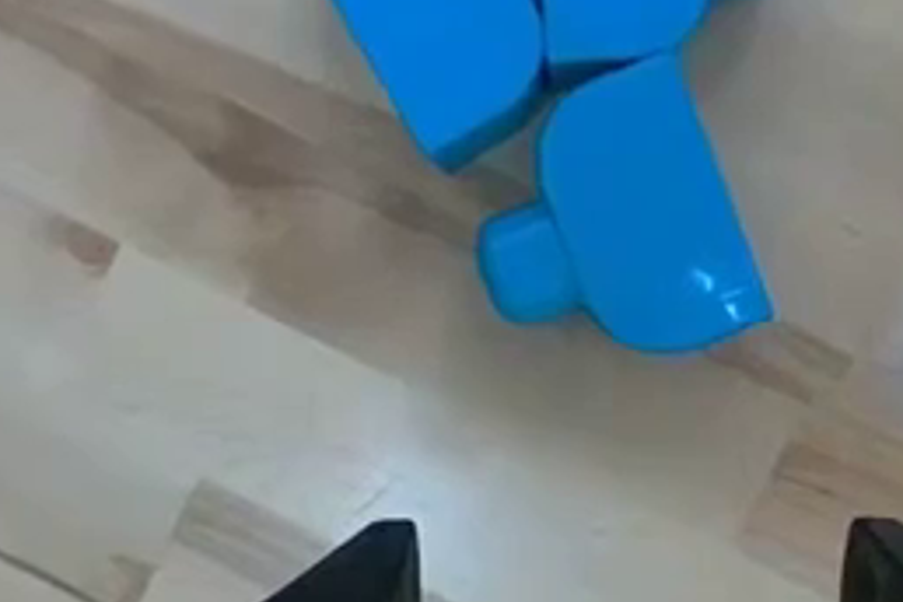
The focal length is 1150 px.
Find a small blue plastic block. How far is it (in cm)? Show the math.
Location: (631, 250)
Edge pixels: (556, 104), (648, 347)
Span in pixels = sqrt((648 - 556)**2 + (347 - 104)**2) = 260 px
Real span ~ 5.7 cm
Depth = focal length * real span / span in pixels = 1150 * 5.7 / 260 = 25.2 cm
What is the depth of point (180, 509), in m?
0.29
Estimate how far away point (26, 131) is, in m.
0.29
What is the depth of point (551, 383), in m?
0.29
